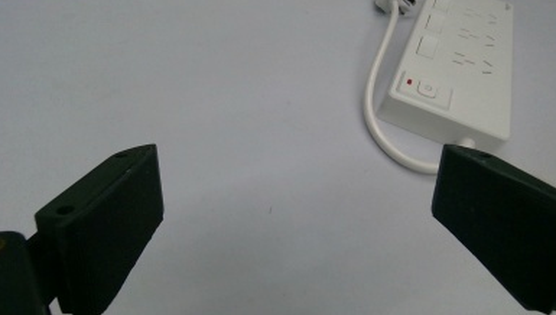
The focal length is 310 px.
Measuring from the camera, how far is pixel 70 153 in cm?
20.0

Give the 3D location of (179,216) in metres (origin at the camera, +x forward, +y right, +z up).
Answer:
(0.182, -0.057, -0.034)

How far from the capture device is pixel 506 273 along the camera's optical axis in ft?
0.25

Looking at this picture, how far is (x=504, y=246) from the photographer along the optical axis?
0.08m

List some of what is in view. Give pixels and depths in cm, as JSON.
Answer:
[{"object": "power strip", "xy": [457, 70], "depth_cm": 24.9}]

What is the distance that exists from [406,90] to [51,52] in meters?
0.28

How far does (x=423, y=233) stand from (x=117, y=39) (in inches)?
11.30

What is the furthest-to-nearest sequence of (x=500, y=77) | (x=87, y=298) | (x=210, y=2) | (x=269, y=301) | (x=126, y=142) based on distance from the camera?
1. (x=210, y=2)
2. (x=500, y=77)
3. (x=126, y=142)
4. (x=269, y=301)
5. (x=87, y=298)

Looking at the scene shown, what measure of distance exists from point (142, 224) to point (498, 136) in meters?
0.23

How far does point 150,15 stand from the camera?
302 millimetres

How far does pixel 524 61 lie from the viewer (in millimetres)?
308

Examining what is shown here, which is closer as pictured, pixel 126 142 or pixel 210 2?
pixel 126 142

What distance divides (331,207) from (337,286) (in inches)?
1.85

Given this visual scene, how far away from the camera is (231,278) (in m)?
0.17

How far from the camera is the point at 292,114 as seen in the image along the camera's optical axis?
239 millimetres

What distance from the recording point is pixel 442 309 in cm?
16.5

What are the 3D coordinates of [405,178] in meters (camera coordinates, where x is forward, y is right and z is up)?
(0.213, 0.086, -0.014)

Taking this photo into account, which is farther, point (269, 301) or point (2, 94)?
point (2, 94)
